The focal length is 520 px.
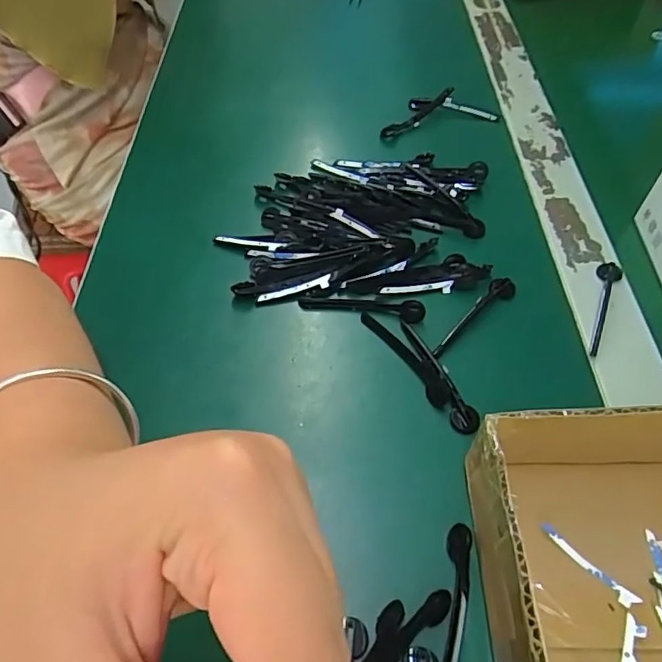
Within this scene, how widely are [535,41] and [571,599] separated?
648 millimetres

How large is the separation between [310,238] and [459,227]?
9.8cm

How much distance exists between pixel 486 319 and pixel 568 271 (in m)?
0.071

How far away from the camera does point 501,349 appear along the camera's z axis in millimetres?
297

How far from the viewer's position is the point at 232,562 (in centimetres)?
9.8

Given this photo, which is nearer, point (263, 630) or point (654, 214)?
point (263, 630)

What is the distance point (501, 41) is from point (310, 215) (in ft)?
0.991

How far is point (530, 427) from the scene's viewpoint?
0.220 metres

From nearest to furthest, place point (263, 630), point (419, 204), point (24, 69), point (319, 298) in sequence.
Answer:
1. point (263, 630)
2. point (319, 298)
3. point (419, 204)
4. point (24, 69)

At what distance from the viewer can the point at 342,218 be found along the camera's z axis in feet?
1.116

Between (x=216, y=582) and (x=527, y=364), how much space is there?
24.1 cm

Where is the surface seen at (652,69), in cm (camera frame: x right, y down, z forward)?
(41.5, -33.7, 67.7)

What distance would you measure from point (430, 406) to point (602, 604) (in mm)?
111

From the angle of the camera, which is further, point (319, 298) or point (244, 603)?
point (319, 298)

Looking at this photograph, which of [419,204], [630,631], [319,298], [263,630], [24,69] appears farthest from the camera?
[24,69]

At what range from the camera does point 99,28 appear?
0.540 metres

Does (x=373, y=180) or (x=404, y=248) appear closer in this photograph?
(x=404, y=248)

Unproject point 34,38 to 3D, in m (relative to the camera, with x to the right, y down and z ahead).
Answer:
(-0.296, -0.292, 0.520)

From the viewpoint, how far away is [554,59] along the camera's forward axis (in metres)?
0.673

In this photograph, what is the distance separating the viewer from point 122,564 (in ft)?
0.342

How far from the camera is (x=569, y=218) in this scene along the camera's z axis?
35.8 centimetres

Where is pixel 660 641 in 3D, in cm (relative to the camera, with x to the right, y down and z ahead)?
(12.9, 12.2, 20.5)

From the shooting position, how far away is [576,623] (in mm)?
210
